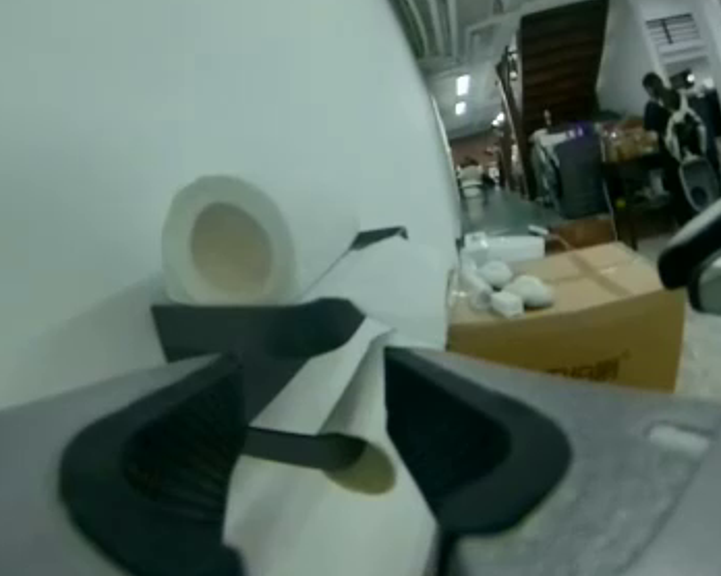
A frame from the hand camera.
Is the point at (x=13, y=247) nearer than 4 cm to the camera or not? Return a boolean. false
Is the point at (x=494, y=3) nearer than 500 cm to the camera or not? Return a boolean. true
Is the point at (x=454, y=297) nearer than 300 cm to the camera or not? Return a boolean. true
Is the point at (x=516, y=40) nearer than 640 cm to the camera or not? Return a boolean. true
Is the point at (x=119, y=299) nearer than 23 cm to the camera or not? Return a boolean. true
Is the point at (x=148, y=421) nearer than 2.9 cm to the camera or not? Return a boolean. false
Not the pixel distance, the real one: how far is the point at (x=13, y=247) from the point at (x=148, y=421) (cm)? 7 cm
